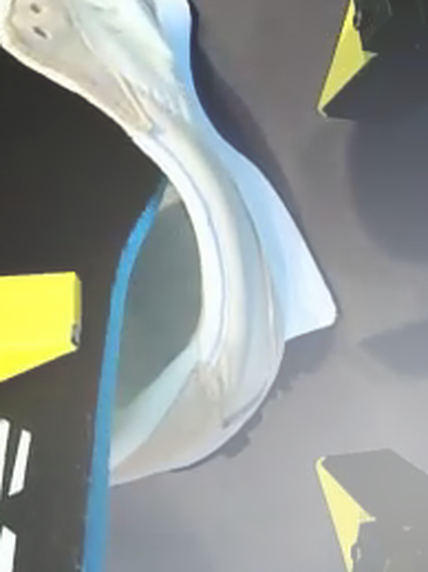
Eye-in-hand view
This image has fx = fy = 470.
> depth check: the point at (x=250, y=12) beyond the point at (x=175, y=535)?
No.
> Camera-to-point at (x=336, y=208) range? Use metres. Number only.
0.190
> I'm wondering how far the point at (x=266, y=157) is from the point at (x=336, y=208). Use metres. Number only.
0.037
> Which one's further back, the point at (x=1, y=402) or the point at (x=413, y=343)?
point at (x=413, y=343)
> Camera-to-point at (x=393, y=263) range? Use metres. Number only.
0.187
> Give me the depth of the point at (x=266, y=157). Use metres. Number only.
0.195
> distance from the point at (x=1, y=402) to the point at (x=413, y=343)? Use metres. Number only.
0.169
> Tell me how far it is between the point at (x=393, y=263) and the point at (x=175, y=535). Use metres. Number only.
0.194
